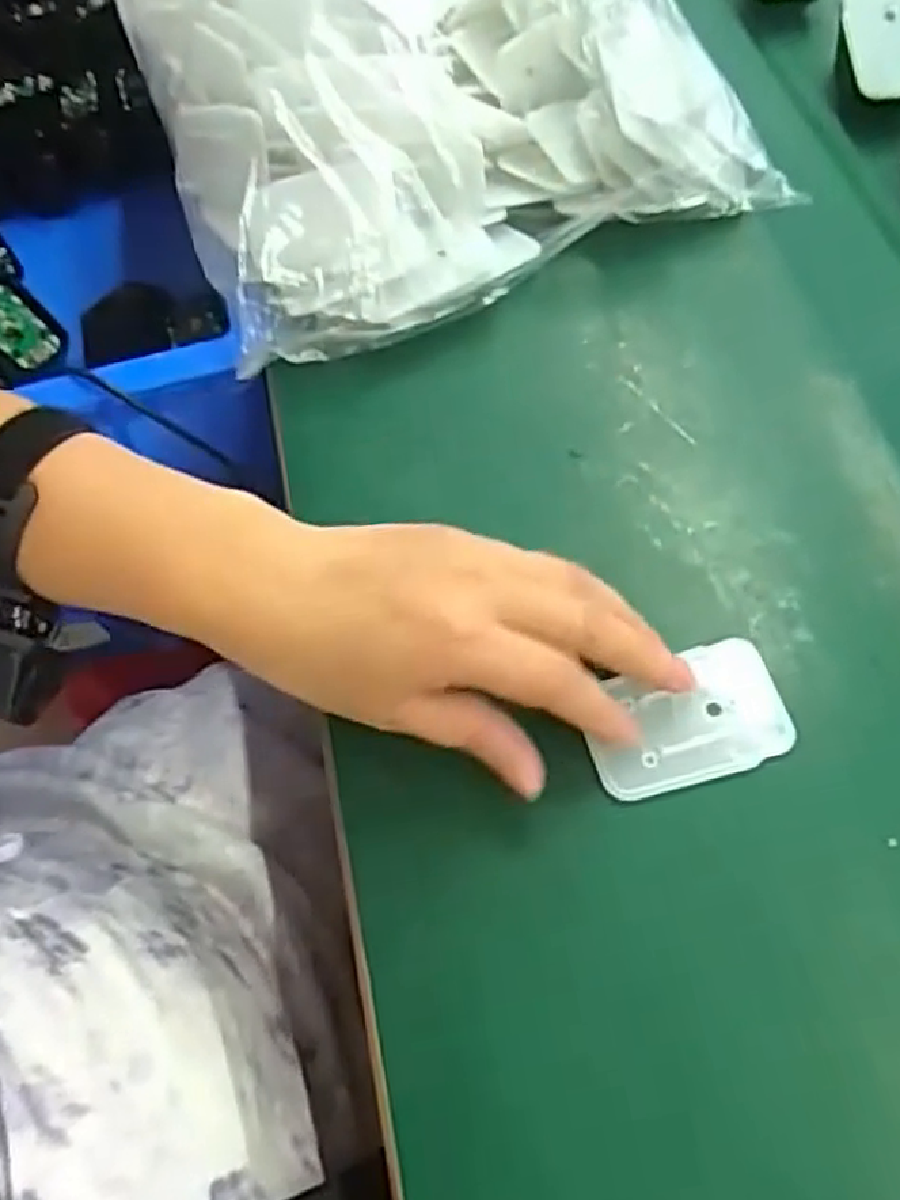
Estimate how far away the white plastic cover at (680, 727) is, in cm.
34.0
